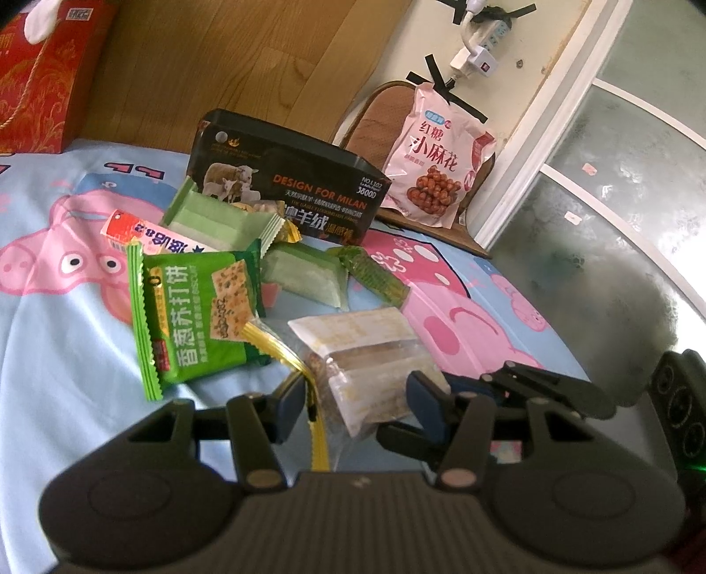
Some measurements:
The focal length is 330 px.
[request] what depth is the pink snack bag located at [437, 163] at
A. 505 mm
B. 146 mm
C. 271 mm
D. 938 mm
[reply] A
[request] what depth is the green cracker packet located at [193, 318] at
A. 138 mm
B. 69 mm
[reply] A
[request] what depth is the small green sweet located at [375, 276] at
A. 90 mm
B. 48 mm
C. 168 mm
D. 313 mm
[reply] D
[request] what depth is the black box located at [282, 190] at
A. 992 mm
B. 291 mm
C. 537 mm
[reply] B
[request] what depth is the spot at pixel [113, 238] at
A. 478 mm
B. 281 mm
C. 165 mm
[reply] C
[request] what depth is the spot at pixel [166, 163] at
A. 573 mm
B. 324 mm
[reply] B
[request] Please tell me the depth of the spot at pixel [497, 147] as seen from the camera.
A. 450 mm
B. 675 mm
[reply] B
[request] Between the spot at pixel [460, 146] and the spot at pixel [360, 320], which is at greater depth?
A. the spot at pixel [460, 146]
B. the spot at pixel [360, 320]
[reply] A
